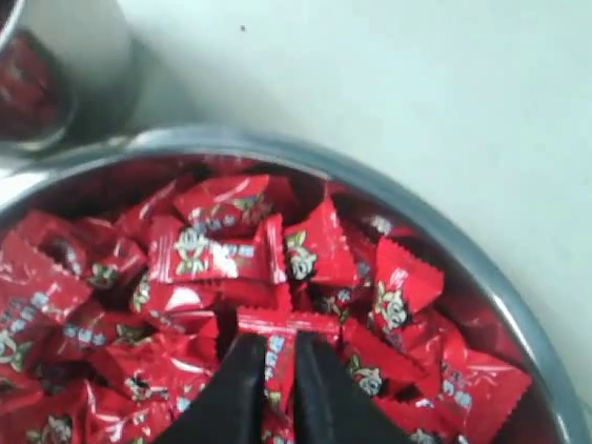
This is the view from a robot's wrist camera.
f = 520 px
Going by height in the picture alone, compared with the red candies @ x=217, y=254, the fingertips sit lower.
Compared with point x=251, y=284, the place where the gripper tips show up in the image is lower.
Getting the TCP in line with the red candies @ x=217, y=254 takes 0.02 m to the left and 0.01 m up.
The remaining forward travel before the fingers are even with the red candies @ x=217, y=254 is 0.04 m.
